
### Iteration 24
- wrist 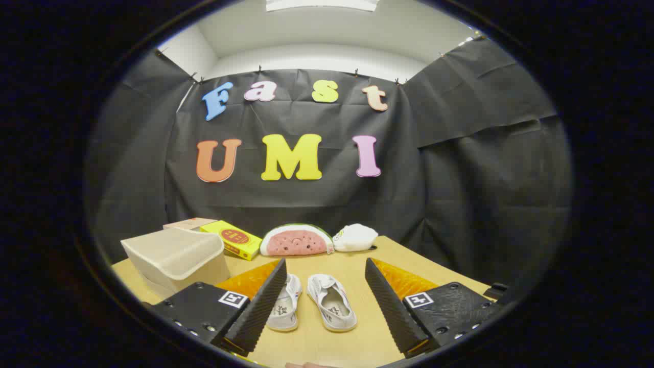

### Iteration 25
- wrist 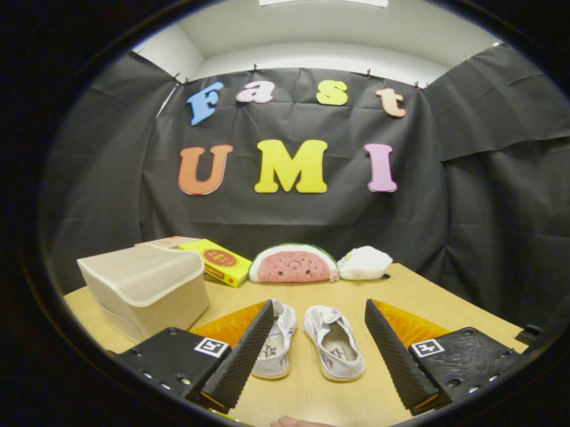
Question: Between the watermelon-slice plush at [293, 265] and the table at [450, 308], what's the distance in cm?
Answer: About 49.2 cm apart.

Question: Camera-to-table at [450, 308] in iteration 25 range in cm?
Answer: Roughly 28.1 cm from the viewpoint.

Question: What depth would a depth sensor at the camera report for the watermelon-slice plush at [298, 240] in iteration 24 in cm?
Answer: Roughly 58.8 cm.

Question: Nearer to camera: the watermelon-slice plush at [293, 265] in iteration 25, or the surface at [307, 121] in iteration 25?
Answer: Closer: the watermelon-slice plush at [293, 265] in iteration 25

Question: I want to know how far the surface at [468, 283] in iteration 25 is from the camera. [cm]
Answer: 53.4 cm.

